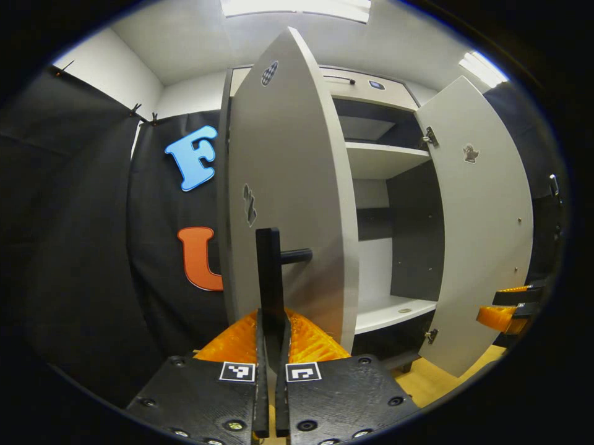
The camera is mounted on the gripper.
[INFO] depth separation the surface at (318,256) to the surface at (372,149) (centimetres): 19.1
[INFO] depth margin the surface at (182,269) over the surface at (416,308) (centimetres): 27.9
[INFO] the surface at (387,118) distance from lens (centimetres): 41.6
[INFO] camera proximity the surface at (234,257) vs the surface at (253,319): surface at (253,319)
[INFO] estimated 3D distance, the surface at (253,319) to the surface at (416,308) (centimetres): 40.1
